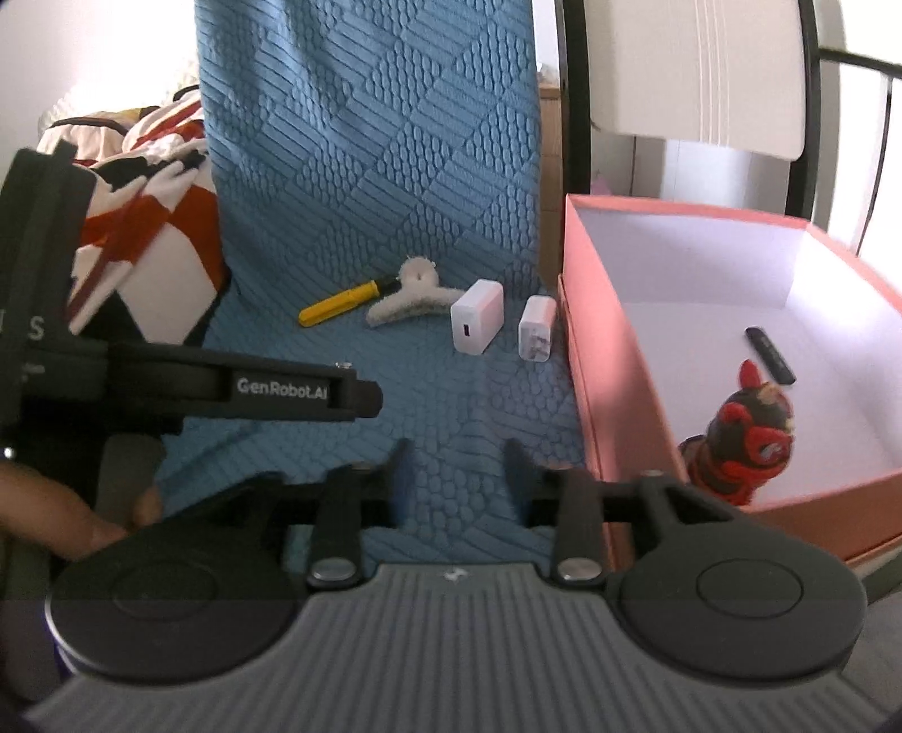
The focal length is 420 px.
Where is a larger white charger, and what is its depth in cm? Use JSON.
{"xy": [477, 323], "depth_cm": 36.7}
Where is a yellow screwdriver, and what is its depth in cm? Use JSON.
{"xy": [340, 303], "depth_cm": 44.1}
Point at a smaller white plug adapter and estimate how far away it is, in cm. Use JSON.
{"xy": [536, 328], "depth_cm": 35.3}
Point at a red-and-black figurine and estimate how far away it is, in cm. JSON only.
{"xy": [741, 434], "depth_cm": 18.4}
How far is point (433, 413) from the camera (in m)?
0.330
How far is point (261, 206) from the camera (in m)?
0.406
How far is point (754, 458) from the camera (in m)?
0.179
